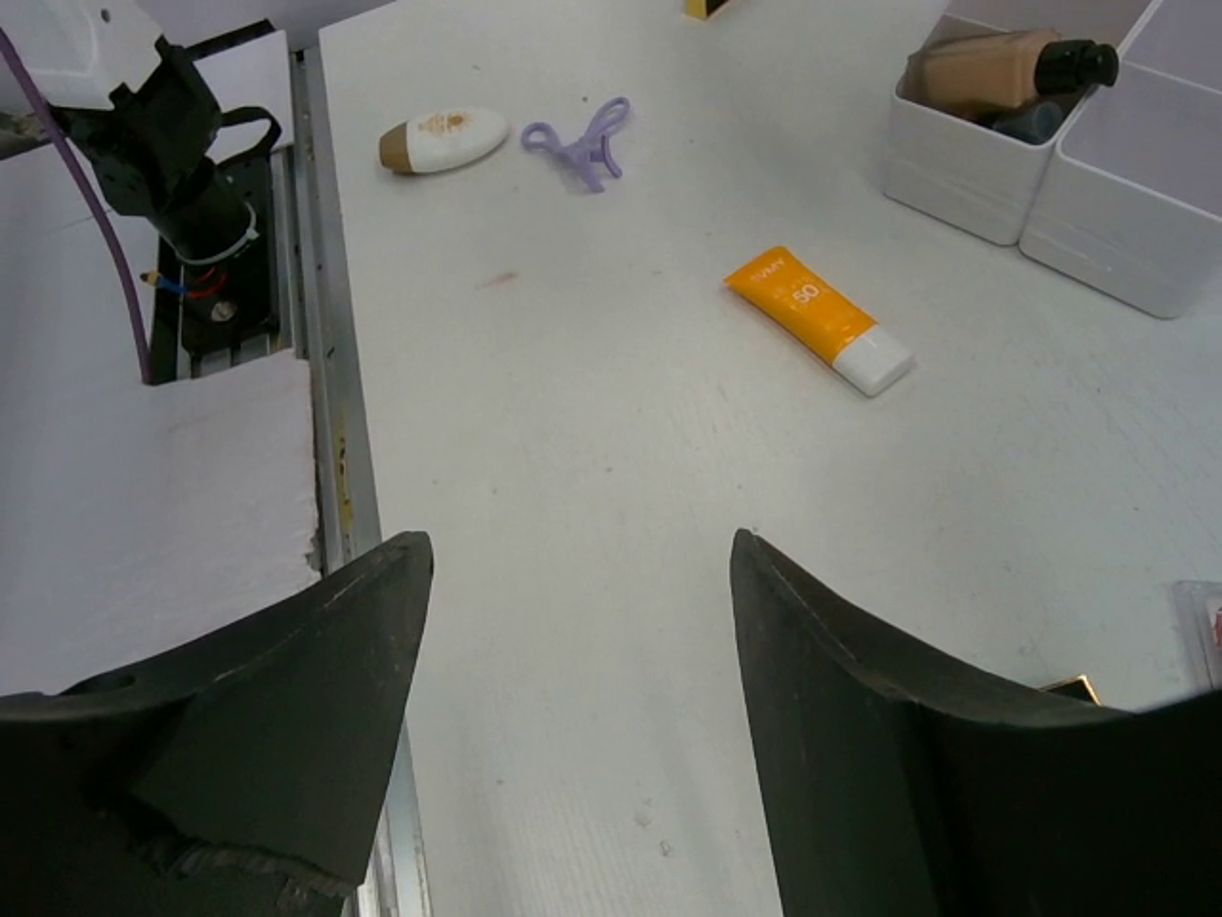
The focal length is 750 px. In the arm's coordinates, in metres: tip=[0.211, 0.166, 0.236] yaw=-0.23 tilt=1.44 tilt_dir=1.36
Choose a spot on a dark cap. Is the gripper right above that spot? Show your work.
Dark cap: pixel (1072, 65)
Where the gripper would land: (677, 760)
Gap right in the image ≈ 0.214 m
Gap up in the image ≈ 0.289 m
Image right, in the arm's axes = (cos(yaw), sin(yaw)) = (cos(-0.23), sin(-0.23)) = (0.974, -0.228)
Image up, in the arm's axes = (-sin(yaw), cos(yaw)) = (0.228, 0.974)
Move = gap right × image right + gap up × image up = 0.214 × (0.974, -0.228) + 0.289 × (0.228, 0.974) = (0.274, 0.233) m
Target = tip + move = (0.211, 0.166) + (0.274, 0.233) = (0.485, 0.399) m
Distance to move = √(0.274² + 0.233²) = 0.360 m
Lined up (within 0.02 m)? 0.360 ≥ 0.02, so no
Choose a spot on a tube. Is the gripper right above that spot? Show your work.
Tube: pixel (778, 285)
Where the gripper would land: (677, 760)
Gap right in the image ≈ 0.072 m
Gap up in the image ≈ 0.254 m
Image right, in the arm's axes = (cos(yaw), sin(yaw)) = (cos(-0.23), sin(-0.23)) = (0.974, -0.228)
Image up, in the arm's axes = (-sin(yaw), cos(yaw)) = (0.228, 0.974)
Move = gap right × image right + gap up × image up = 0.072 × (0.974, -0.228) + 0.254 × (0.228, 0.974) = (0.128, 0.231) m
Target = tip + move = (0.211, 0.166) + (0.128, 0.231) = (0.339, 0.397) m
Distance to move = √(0.128² + 0.231²) = 0.264 m
Lined up (within 0.02 m)? 0.264 ≥ 0.02, so no
